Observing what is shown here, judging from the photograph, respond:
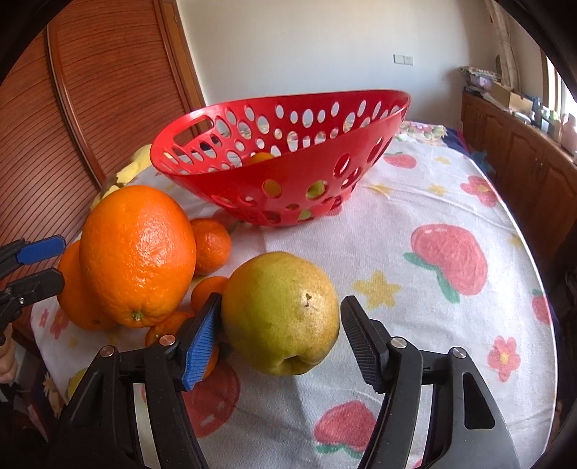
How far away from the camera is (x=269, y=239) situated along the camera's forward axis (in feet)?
0.644

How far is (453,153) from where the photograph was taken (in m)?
0.255

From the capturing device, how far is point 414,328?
0.374ft

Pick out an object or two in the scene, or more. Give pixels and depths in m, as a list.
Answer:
- yellow-green pear (280,312): 0.084 m

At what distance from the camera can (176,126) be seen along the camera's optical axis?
0.684 ft

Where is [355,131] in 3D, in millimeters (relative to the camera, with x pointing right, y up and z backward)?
(36, 53, -96)

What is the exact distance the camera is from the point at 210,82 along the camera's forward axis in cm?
173.3

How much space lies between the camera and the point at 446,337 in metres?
0.102

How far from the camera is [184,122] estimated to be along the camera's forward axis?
22.0 centimetres

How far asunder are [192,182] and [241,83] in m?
2.178

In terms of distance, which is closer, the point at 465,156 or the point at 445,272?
the point at 445,272

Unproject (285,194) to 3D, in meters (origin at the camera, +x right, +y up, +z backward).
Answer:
(0.002, 0.027, -0.135)

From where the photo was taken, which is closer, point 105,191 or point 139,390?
point 139,390

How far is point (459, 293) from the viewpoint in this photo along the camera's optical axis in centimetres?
11.9

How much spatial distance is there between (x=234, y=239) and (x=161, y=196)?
0.328 feet

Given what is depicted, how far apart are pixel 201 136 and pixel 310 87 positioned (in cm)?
188.7

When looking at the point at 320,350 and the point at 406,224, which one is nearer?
the point at 320,350

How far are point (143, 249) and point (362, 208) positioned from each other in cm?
18.5
